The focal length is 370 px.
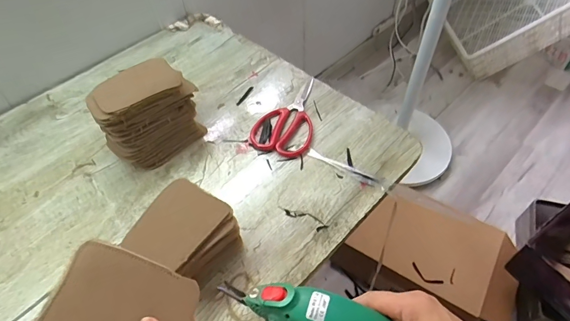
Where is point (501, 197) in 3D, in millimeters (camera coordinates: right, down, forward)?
(676, 115, 1175)

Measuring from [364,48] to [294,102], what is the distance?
1.16 m

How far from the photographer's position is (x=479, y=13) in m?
1.65

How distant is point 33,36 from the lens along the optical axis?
0.71m

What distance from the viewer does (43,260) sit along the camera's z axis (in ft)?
1.62

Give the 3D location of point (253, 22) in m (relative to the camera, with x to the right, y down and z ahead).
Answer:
(-0.108, -0.471, 1.267)

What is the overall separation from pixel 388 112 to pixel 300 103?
0.80 m

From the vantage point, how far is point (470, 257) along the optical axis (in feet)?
3.05

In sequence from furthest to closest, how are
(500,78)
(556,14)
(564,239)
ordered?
(500,78)
(556,14)
(564,239)

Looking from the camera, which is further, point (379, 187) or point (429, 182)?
point (429, 182)

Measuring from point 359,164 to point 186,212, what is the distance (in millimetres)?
271

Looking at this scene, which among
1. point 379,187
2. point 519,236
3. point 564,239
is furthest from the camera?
point 519,236

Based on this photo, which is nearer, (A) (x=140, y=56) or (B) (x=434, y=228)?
(A) (x=140, y=56)

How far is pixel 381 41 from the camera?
1.64m

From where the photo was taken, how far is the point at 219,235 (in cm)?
44.1

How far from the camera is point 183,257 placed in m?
0.42

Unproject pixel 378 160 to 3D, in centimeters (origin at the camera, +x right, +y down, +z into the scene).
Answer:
(14.5, 0.1, 58.0)

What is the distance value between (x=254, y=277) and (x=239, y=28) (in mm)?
1030

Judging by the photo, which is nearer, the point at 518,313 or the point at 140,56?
the point at 140,56

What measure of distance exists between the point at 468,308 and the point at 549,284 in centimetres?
17.2

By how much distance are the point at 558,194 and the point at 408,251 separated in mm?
635

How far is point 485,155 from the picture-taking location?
129.7 cm

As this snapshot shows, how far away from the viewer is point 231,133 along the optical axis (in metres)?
0.63
